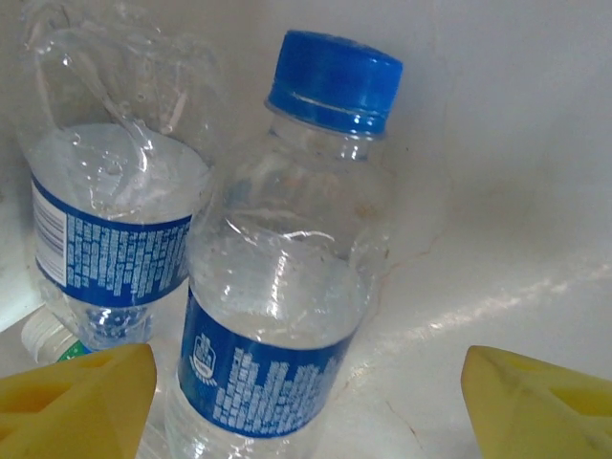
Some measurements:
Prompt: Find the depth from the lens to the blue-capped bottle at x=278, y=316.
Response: Roughly 92 mm.

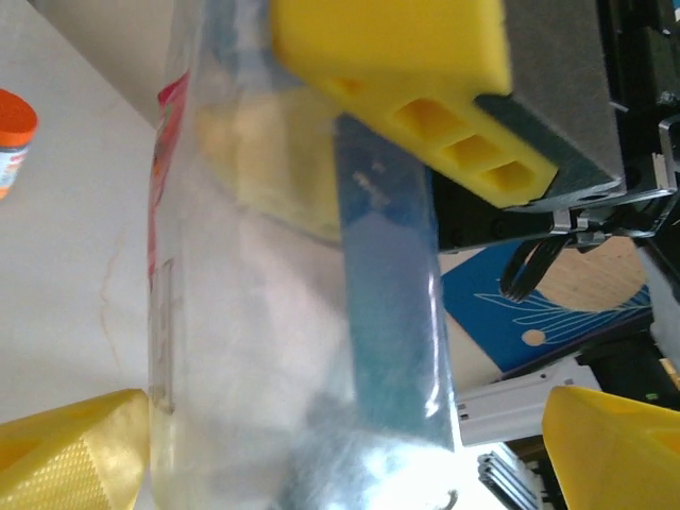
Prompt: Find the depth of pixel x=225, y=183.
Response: Roughly 69 mm.

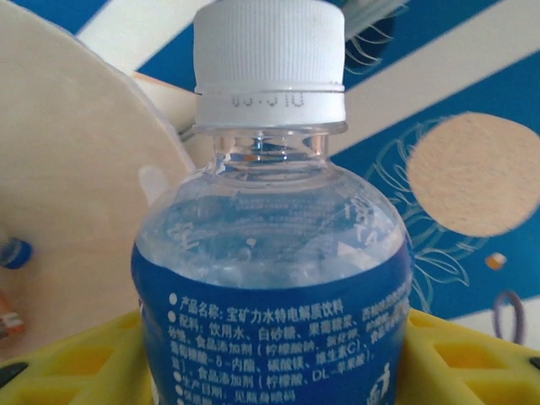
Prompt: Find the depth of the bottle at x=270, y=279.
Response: Roughly 58 mm.

